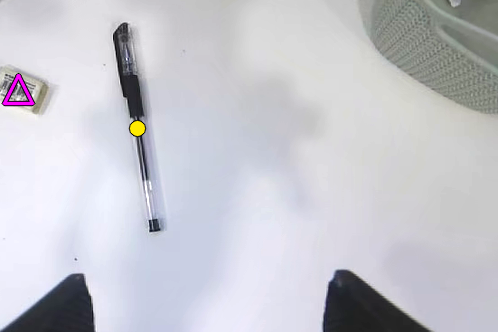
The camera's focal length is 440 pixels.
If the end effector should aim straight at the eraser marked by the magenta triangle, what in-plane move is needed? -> Left: 128 mm, up: 10 mm.
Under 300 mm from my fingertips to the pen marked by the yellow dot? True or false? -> True.
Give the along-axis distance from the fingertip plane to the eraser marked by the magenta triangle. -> About 219 mm.
